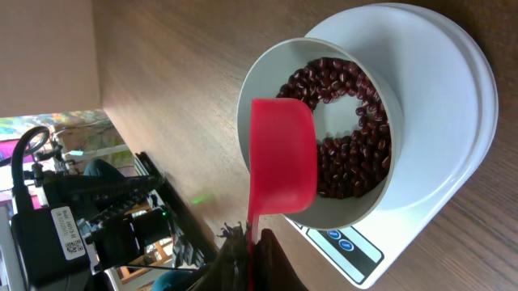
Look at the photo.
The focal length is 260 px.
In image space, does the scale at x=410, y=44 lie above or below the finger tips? above
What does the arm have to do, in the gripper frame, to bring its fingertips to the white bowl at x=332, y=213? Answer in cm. right by 5.1 cm, down by 4.5 cm and forward by 7.1 cm
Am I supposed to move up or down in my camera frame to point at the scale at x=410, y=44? up
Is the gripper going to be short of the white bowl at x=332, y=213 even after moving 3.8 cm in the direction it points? yep
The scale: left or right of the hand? right
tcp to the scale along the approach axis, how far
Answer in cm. 8.9 cm
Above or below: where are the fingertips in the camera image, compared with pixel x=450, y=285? above
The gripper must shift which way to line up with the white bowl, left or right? right
